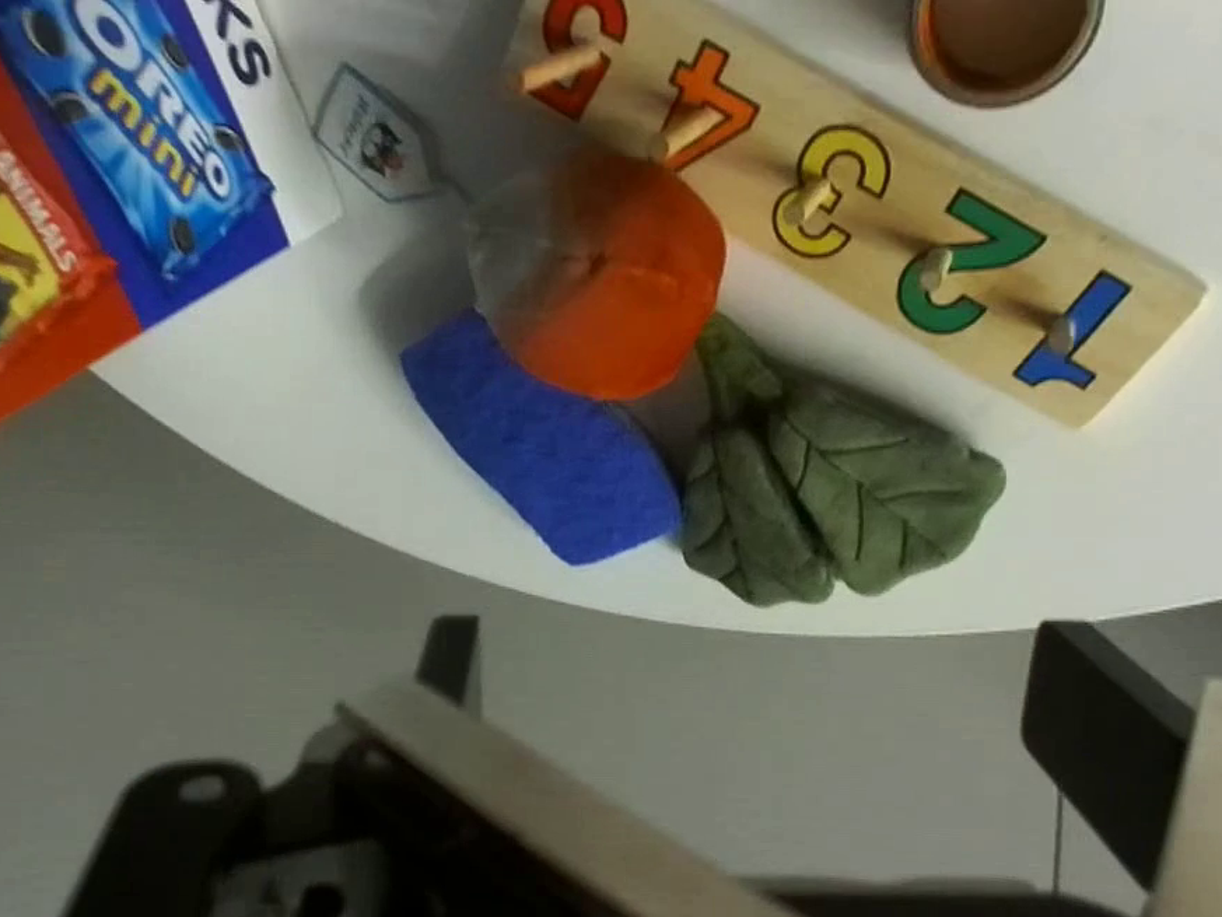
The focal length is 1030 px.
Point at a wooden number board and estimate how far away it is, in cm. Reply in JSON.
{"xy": [872, 240], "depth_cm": 31.1}
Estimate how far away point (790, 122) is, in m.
0.303
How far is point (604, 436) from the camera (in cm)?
38.1
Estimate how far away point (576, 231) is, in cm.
29.7
